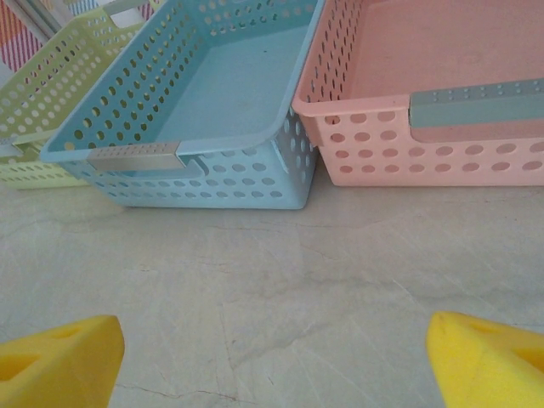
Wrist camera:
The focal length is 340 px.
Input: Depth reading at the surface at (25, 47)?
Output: 65.9cm
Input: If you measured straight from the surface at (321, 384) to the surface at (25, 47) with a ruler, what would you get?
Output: 81.5cm
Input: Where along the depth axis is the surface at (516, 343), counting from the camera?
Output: 7.0cm
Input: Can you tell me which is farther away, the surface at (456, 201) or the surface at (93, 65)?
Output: the surface at (93, 65)
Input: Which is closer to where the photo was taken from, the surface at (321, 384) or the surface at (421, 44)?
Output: the surface at (321, 384)
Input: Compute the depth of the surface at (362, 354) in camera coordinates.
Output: 17.7cm
